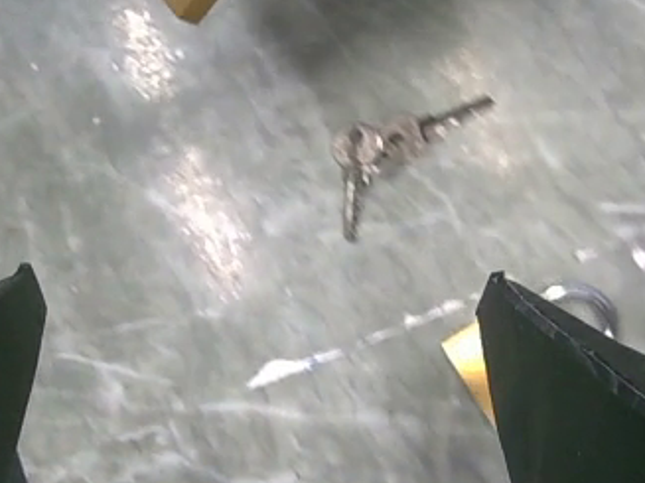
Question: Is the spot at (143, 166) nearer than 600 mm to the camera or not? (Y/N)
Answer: Y.

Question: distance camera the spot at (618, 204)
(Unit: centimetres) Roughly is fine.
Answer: 28 cm.

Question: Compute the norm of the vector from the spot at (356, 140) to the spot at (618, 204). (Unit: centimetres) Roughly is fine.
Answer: 10 cm.

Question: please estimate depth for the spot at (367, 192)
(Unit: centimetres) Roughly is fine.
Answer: 30 cm.

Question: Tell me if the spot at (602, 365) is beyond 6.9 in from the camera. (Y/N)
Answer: N.

